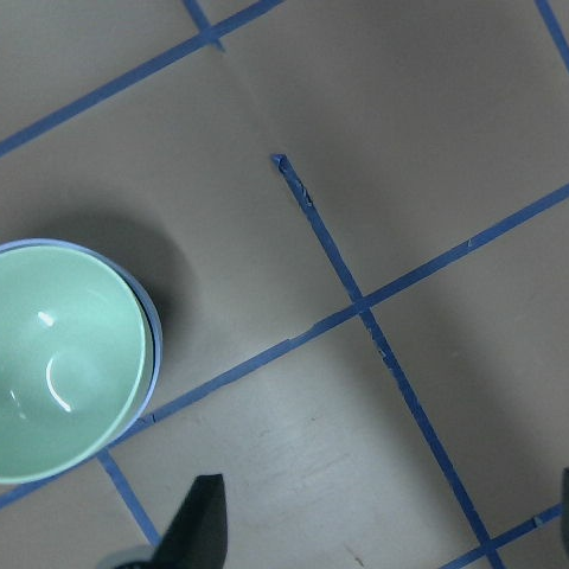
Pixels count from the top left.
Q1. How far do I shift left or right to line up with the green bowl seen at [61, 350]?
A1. Left by 23.6 cm.

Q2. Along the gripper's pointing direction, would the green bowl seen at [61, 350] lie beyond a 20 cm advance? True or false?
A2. True.

